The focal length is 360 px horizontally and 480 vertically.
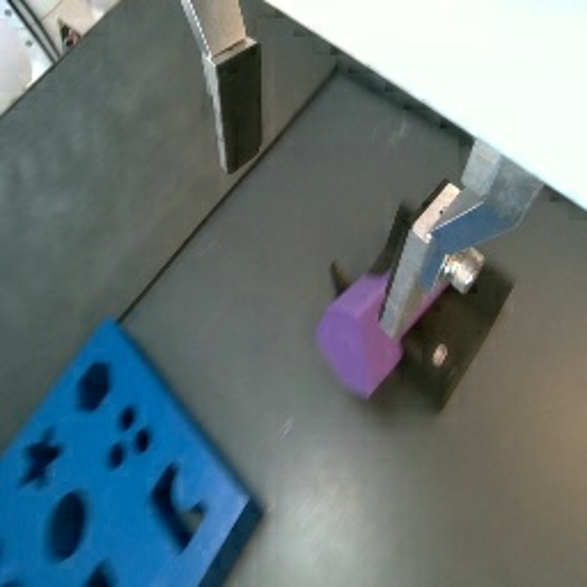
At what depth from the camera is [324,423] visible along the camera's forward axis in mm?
346

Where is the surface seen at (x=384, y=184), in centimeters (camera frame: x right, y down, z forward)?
(11.7, -10.1, 43.2)

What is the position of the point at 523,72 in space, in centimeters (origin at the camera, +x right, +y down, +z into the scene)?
(4.0, -2.8, 6.0)

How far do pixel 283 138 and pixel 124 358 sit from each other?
0.987 feet

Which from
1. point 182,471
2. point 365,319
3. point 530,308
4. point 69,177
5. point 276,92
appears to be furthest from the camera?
point 276,92

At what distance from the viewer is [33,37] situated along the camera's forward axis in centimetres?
52.7

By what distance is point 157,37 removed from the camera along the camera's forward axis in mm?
436

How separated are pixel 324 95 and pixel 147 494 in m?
0.440

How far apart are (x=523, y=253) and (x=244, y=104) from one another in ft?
1.078

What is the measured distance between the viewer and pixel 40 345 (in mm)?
423

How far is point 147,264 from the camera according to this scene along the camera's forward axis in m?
0.456

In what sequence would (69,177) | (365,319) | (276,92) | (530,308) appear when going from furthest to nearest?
(276,92) > (69,177) > (530,308) > (365,319)

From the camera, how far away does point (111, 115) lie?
1.403ft

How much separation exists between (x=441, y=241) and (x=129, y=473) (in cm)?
31.6

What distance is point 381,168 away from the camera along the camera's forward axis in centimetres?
44.1

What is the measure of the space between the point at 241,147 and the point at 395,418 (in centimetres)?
24.8

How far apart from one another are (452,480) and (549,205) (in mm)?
240

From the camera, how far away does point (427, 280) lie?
0.114m

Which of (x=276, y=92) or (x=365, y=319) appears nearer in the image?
(x=365, y=319)

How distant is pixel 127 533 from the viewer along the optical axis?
303mm

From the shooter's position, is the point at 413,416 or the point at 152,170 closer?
the point at 413,416

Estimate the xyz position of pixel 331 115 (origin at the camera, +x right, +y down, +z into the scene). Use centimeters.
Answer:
(6.2, -18.8, 49.7)

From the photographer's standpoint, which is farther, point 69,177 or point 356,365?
point 69,177
